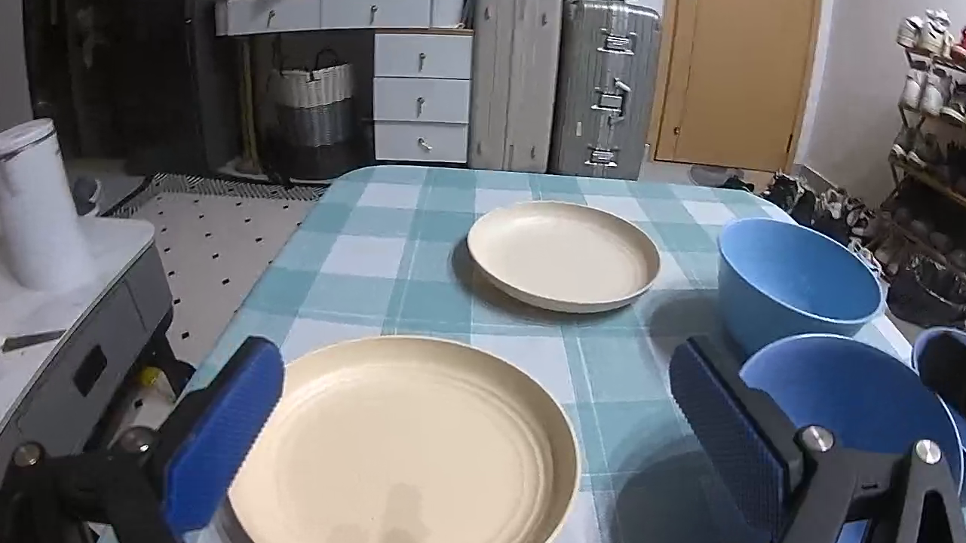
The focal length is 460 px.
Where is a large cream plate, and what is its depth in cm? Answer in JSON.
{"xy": [558, 256], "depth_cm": 48.8}
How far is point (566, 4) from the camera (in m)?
1.514
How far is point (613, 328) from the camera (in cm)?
38.6
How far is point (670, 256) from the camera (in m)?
0.501
